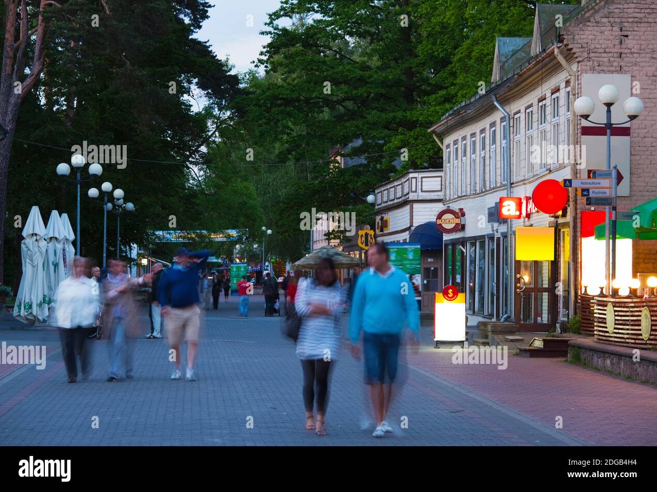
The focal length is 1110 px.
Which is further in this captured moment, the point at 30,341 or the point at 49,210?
the point at 49,210

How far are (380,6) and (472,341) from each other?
27.8 meters

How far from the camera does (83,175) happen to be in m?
47.9

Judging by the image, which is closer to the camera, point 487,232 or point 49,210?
point 487,232

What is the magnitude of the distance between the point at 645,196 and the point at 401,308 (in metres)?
16.7

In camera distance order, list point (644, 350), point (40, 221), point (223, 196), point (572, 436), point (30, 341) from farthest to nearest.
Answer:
1. point (223, 196)
2. point (40, 221)
3. point (30, 341)
4. point (644, 350)
5. point (572, 436)

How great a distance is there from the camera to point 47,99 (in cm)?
4324

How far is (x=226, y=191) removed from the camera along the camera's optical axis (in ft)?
233

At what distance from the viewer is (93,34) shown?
37088 millimetres

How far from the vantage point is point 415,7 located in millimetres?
46815

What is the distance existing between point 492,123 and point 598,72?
924 cm

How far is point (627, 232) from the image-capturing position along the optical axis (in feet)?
68.1

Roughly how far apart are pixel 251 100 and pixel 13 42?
40.2 feet

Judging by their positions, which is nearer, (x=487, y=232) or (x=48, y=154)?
(x=487, y=232)

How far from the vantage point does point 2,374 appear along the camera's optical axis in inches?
632

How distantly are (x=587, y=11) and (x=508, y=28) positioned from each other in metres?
12.2

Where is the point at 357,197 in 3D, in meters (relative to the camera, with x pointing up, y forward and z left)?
(2.28, 51.91, -1.38)

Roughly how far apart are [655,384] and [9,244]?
3841 cm

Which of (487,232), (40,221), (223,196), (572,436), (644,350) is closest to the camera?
(572,436)

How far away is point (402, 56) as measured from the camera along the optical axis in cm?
4875

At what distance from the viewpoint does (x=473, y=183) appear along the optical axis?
36.9 meters

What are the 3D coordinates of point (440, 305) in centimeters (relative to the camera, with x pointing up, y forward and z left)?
(-120, 2242, -227)

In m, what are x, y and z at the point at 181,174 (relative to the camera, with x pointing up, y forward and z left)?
(3.20, 49.65, 6.58)
